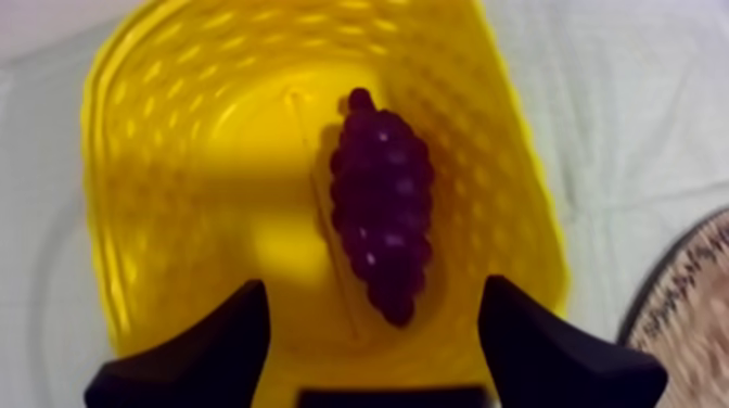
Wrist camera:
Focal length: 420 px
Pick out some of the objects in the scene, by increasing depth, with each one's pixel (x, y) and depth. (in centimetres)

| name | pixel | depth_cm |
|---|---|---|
| purple toy grapes | [383, 173] | 20.2 |
| brown patterned plate | [680, 316] | 23.8 |
| yellow plastic basket | [210, 127] | 26.7 |

